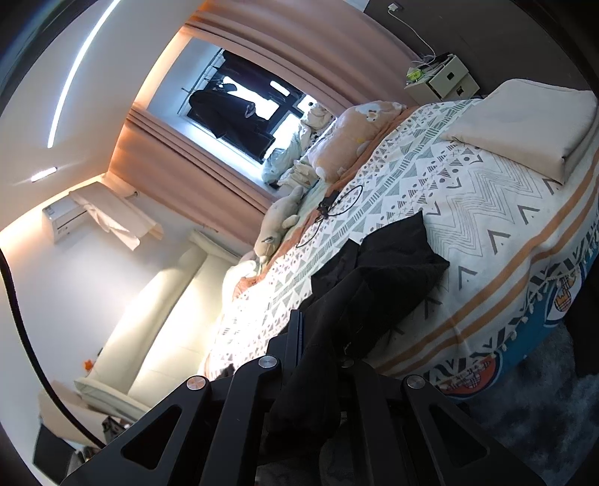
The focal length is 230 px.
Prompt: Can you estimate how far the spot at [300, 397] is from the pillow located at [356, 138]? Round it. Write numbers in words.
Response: one hundred thirty-five centimetres

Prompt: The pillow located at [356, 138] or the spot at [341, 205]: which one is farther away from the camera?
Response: the pillow located at [356, 138]

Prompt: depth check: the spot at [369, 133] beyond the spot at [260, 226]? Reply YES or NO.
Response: NO

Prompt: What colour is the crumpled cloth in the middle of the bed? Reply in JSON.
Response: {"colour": "black"}

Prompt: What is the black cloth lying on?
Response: The patterned bed cover

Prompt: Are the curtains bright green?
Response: No, they are pinkish-beige

